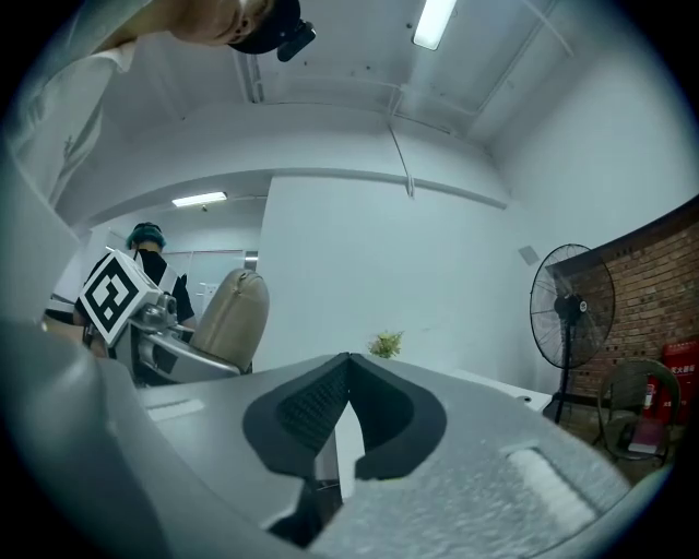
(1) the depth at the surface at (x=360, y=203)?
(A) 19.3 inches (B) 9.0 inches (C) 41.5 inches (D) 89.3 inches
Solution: (C)
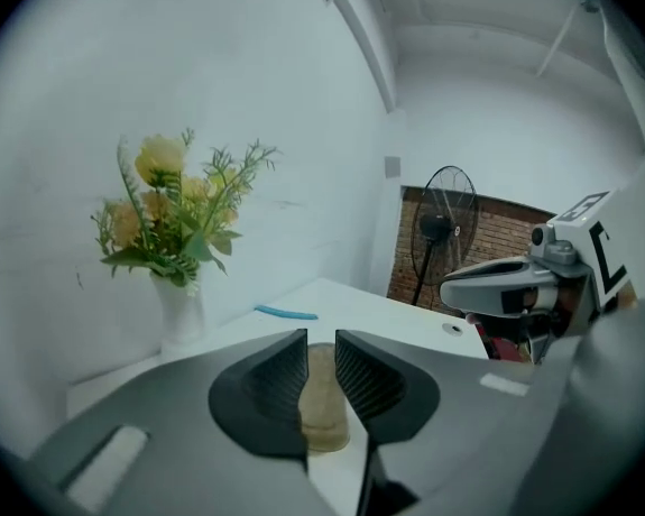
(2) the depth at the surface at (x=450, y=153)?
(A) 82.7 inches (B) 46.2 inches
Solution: (B)
